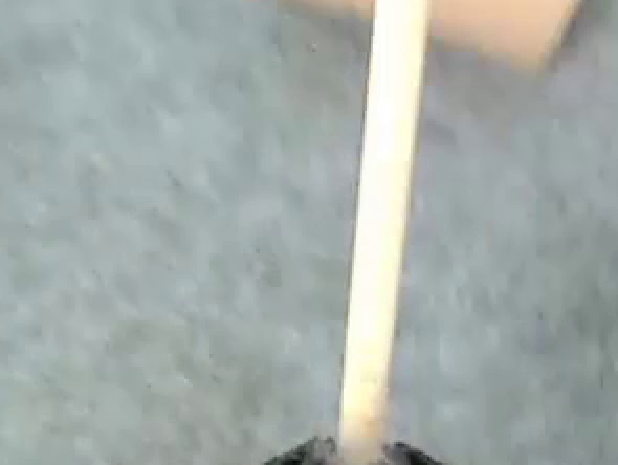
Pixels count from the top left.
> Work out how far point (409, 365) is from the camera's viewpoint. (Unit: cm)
Roughly 25.9 centimeters from the viewpoint.
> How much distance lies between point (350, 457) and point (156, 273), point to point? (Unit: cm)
15.5 centimeters
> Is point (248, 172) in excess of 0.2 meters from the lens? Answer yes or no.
yes
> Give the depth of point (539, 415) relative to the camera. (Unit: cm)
About 25.2 centimeters from the camera.
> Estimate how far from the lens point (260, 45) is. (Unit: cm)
Approximately 29.1 centimeters.
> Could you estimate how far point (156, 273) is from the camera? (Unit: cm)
Depth: 27.3 centimeters.
